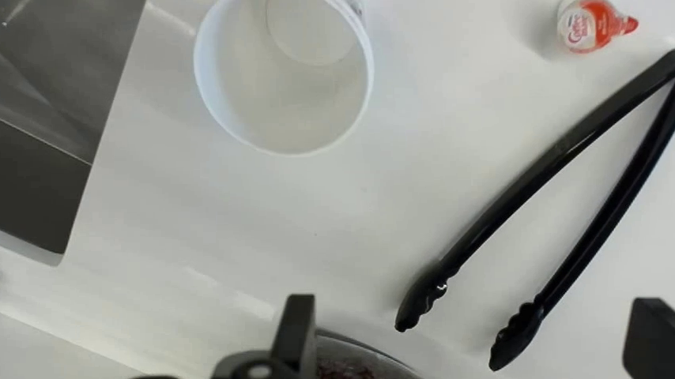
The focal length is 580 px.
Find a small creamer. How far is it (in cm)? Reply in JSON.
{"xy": [588, 25], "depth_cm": 34.9}
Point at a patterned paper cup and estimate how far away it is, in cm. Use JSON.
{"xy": [284, 66], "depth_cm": 37.1}
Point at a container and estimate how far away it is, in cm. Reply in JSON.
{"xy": [371, 374], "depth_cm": 50.2}
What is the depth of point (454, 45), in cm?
38.8
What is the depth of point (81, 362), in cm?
60.3
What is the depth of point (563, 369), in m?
0.57
